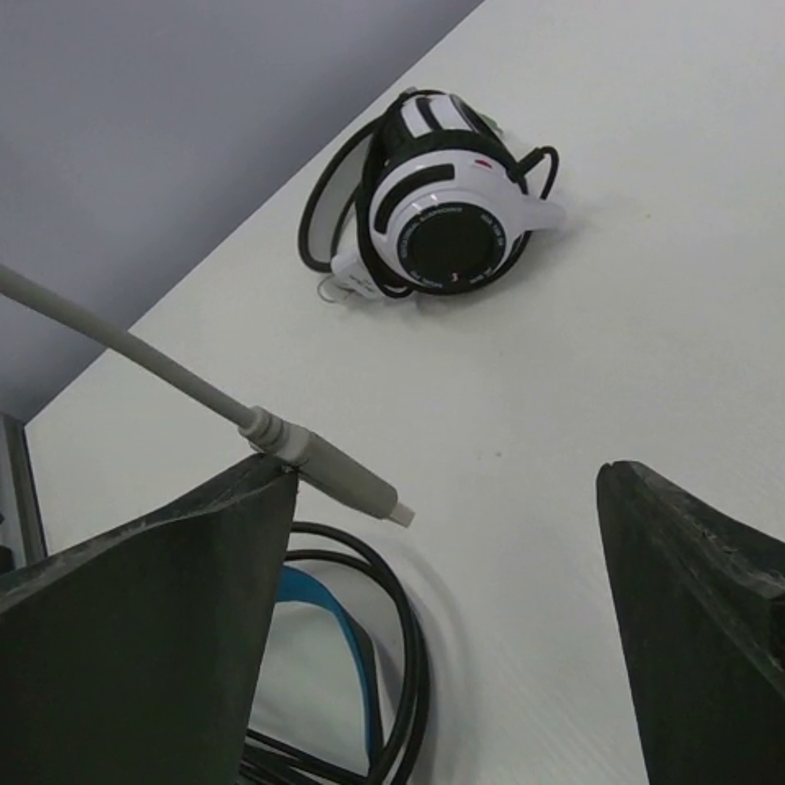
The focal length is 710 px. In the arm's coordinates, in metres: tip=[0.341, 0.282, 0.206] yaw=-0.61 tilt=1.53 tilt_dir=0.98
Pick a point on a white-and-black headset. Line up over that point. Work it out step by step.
White-and-black headset: pixel (422, 175)
Going straight down, the gripper lands at: (662, 696)
Offset right in the image: about -0.068 m
Offset up in the image: about 0.271 m
Image right, in the arm's axes = (cos(yaw), sin(yaw)) = (cos(-0.61), sin(-0.61)) = (0.820, -0.573)
Image up, in the arm's axes = (-sin(yaw), cos(yaw)) = (0.573, 0.820)
Move = offset right * image right + offset up * image up = -0.068 * (0.820, -0.573) + 0.271 * (0.573, 0.820) = (0.100, 0.261) m
Goal = tip + move = (0.341, 0.282) + (0.100, 0.261) = (0.441, 0.543) m
Distance to move = sqrt(0.100^2 + 0.261^2) = 0.280 m
Lined up before moving (within 0.02 m)? 0.280 >= 0.02, so no
